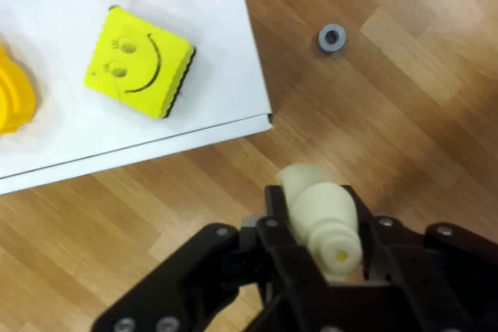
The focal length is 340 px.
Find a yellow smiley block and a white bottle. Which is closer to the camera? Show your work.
Yellow smiley block: at (141, 58), depth ≈ 19.4 cm
White bottle: at (320, 202), depth ≈ 13.6 cm
Depths: 13.6 < 19.4
Closer to the camera: white bottle
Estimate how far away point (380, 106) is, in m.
0.318
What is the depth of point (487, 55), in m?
0.305
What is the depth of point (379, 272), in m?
0.110
